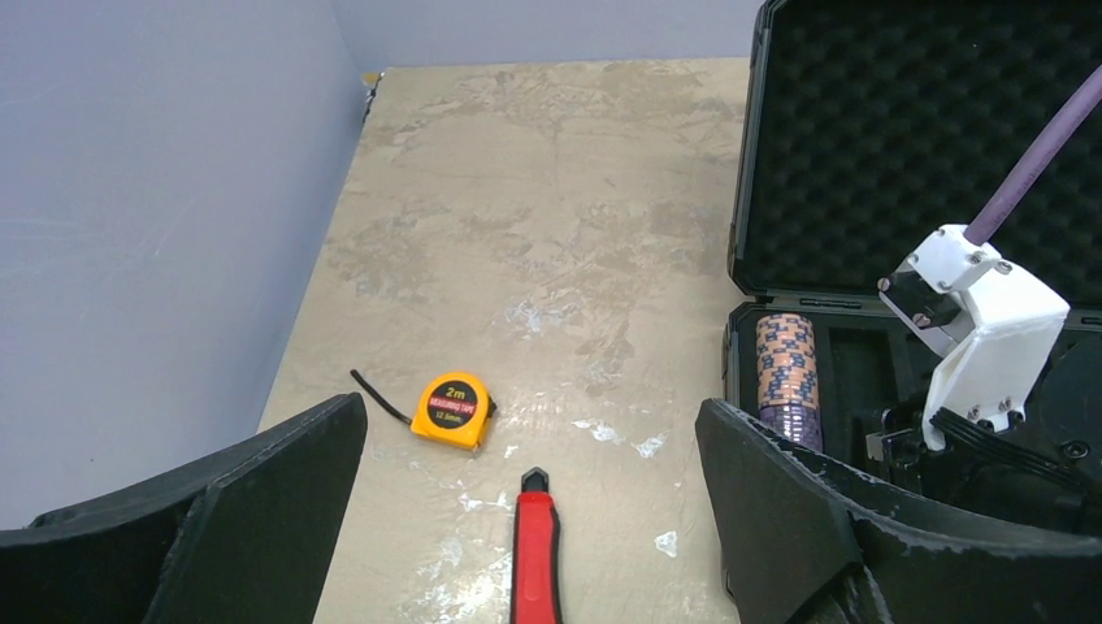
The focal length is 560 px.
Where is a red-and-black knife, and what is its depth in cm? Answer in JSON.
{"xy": [537, 579], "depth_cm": 37.4}
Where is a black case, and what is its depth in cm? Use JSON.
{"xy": [909, 90], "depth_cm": 38.1}
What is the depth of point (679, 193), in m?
0.546
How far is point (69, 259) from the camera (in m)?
0.342
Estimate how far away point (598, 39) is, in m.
0.639
